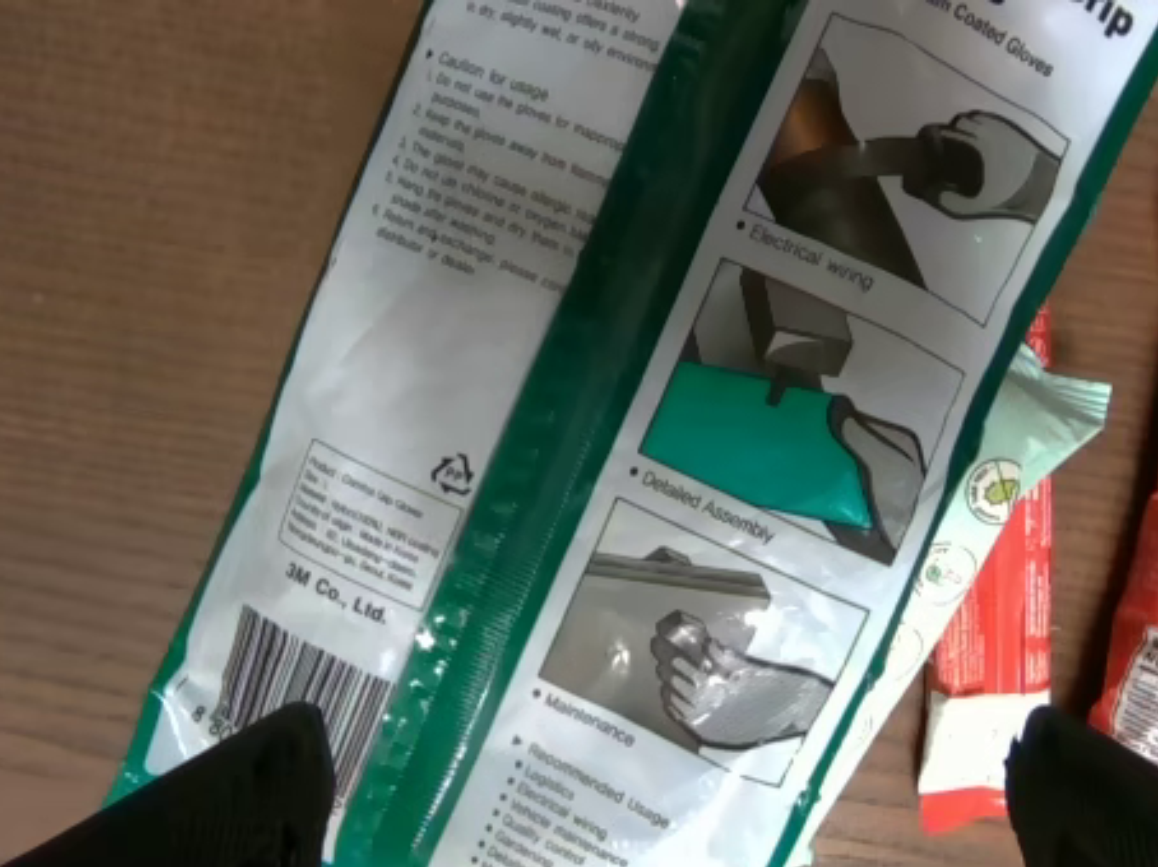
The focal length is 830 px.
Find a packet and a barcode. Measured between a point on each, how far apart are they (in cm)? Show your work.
Packet: at (559, 450), depth ≈ 15.4 cm
Barcode: at (281, 671), depth ≈ 16.6 cm
Difference in the image plane ≈ 7.3 cm
Depth difference = 16.6 − 15.4 = 1.2 cm
Distance = √(difference in the image plane² + depth difference²) = √(7.3² + 1.2²) = 7.4 cm
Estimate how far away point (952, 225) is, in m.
0.15
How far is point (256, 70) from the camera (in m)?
0.17
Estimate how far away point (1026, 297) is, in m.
0.15
